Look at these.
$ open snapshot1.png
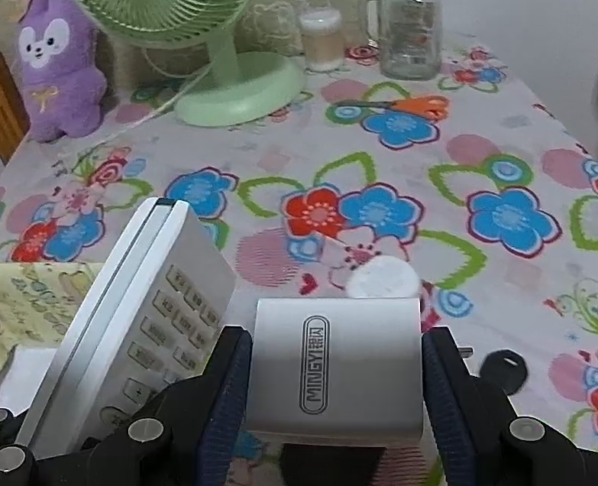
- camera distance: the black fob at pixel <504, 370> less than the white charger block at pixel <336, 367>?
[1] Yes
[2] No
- [2]
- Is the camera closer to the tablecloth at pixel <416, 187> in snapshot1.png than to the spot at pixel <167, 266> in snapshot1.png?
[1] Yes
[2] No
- [2]
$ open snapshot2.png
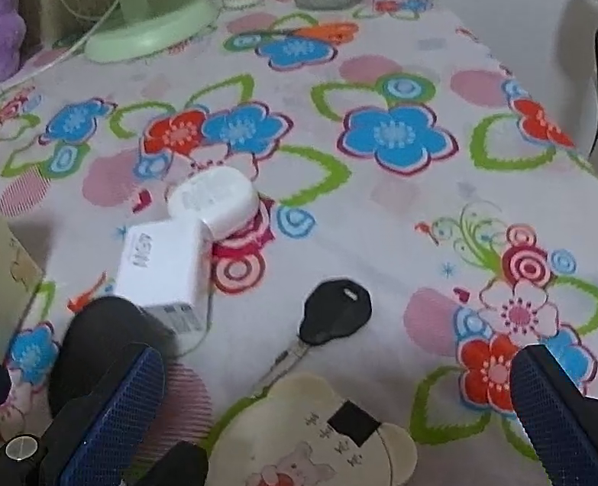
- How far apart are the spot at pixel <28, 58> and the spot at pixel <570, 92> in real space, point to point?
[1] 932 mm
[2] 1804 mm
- [1]
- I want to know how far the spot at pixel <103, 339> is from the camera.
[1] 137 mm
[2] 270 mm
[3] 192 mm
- [3]
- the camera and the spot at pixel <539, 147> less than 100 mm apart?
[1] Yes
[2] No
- [2]
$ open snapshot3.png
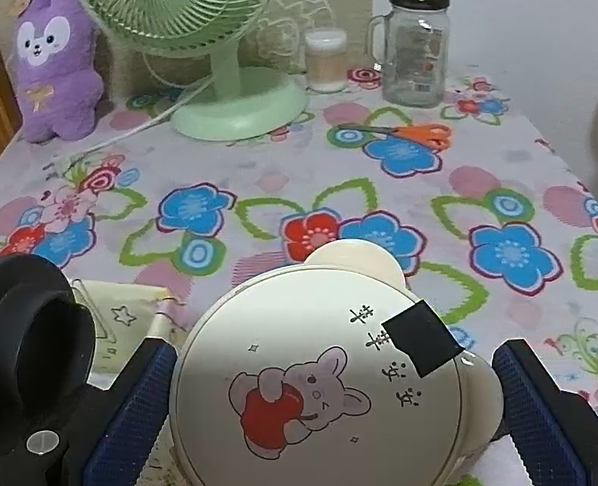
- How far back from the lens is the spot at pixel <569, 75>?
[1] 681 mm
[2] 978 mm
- [1]
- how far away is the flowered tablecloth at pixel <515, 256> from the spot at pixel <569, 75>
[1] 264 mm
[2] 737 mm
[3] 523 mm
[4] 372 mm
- [3]
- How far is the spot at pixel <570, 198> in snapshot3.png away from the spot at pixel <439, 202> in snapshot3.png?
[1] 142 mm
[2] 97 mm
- [1]
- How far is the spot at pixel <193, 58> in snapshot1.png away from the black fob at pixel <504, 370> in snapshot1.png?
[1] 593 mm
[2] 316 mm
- [1]
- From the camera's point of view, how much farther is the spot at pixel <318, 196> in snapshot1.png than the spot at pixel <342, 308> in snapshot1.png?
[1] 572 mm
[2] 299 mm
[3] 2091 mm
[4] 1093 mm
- [2]
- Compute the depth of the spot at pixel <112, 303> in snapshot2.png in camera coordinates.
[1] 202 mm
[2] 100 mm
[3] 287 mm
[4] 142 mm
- [1]
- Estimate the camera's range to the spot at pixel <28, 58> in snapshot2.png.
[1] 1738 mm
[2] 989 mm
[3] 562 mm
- [3]
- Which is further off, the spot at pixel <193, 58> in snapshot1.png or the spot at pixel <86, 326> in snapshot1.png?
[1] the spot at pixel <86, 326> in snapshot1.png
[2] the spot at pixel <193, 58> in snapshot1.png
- [2]
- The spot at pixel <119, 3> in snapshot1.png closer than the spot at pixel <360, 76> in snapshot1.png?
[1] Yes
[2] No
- [1]
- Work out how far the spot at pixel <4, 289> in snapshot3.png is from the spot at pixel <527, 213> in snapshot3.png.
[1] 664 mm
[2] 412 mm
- [2]
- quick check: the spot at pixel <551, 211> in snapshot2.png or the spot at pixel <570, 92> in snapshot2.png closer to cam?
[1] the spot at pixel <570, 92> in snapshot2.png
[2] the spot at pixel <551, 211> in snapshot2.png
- [2]
